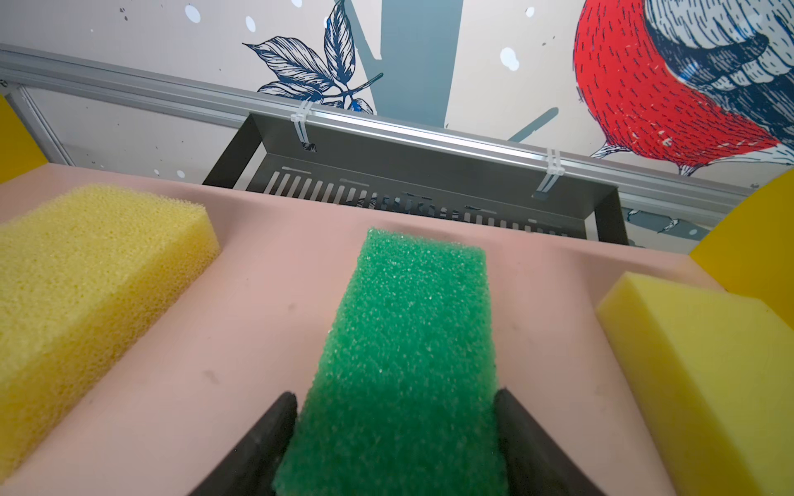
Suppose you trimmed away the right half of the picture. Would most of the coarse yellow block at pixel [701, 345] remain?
no

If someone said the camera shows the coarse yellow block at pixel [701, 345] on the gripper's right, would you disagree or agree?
agree

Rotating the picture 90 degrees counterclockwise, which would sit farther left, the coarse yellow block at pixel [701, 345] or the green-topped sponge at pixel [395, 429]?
the coarse yellow block

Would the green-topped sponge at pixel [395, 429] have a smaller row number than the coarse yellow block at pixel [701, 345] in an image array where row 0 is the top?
no

